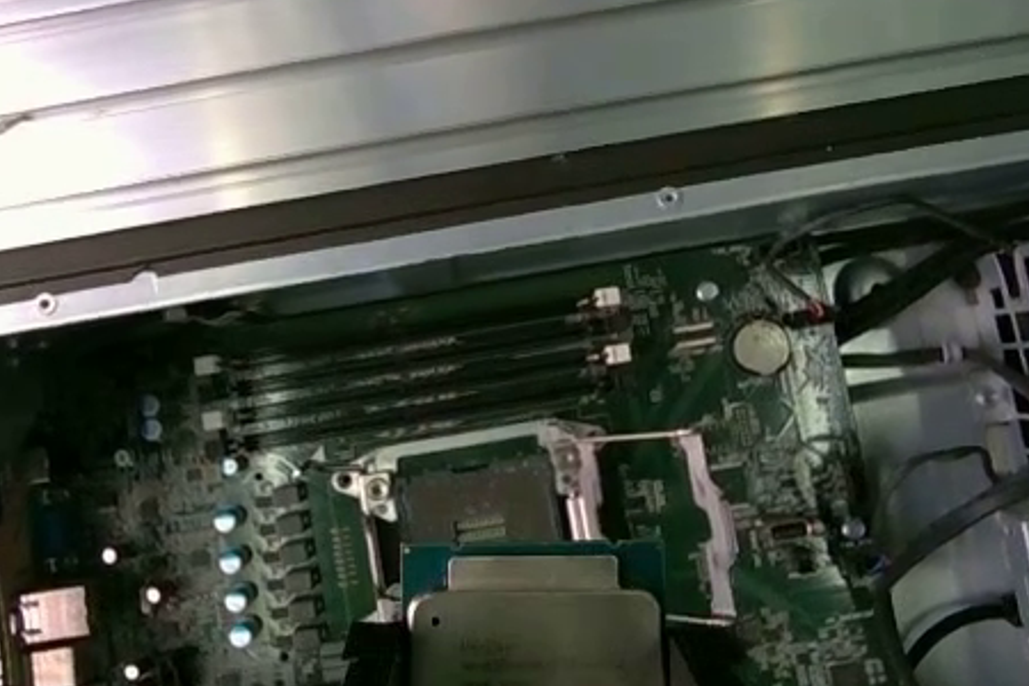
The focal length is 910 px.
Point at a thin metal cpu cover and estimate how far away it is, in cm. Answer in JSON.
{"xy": [538, 684], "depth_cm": 14.2}
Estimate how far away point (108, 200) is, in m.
0.38
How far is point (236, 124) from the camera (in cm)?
38.1
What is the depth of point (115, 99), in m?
0.38
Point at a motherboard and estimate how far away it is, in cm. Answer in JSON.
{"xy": [252, 456], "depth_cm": 33.9}
